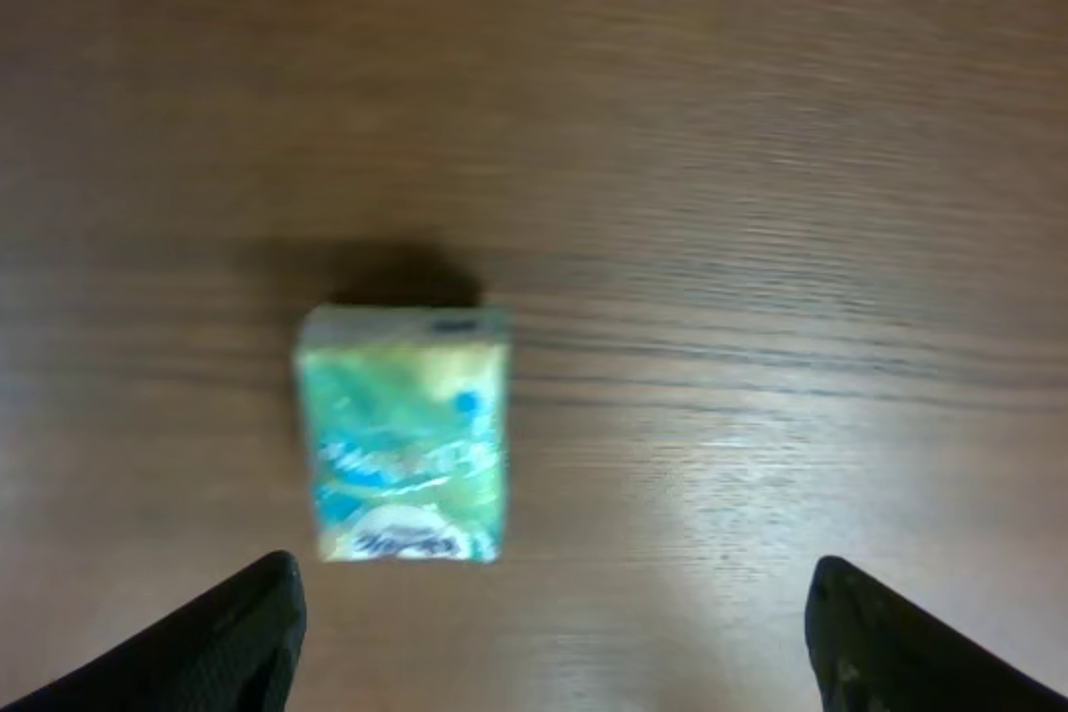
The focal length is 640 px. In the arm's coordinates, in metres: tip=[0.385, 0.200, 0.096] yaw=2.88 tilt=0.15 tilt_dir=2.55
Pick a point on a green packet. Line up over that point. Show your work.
Green packet: pixel (402, 368)
Spot straight below the gripper: (509, 342)
Offset right in the image ≈ -0.026 m
Offset up in the image ≈ 0.000 m
Image right, in the arm's axes = (cos(yaw), sin(yaw)) = (cos(2.88), sin(2.88)) = (-0.966, 0.259)
Image up, in the arm's axes = (-sin(yaw), cos(yaw)) = (-0.259, -0.966)
Move = offset right × image right + offset up × image up = -0.026 × (-0.966, 0.259) + 0.000 × (-0.259, -0.966) = (0.025, -0.007) m
New position = tip + move = (0.385, 0.200) + (0.025, -0.007) = (0.410, 0.193) m
Distance to move = √(0.025² + (-0.007)²) = 0.026 m
Lined up to begin with (within 0.02 m)? 0.026 ≥ 0.02, so no
